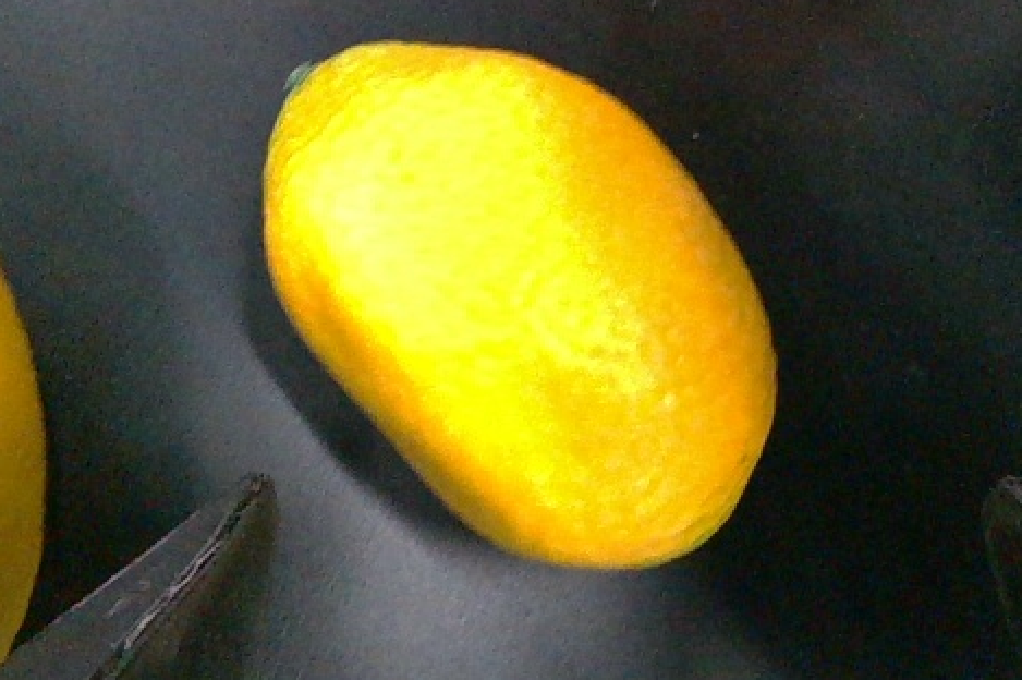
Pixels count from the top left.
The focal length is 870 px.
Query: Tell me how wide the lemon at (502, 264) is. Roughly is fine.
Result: approx. 5 cm
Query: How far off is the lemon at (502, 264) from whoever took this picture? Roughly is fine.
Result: approx. 9 cm
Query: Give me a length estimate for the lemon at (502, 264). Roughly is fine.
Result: approx. 8 cm
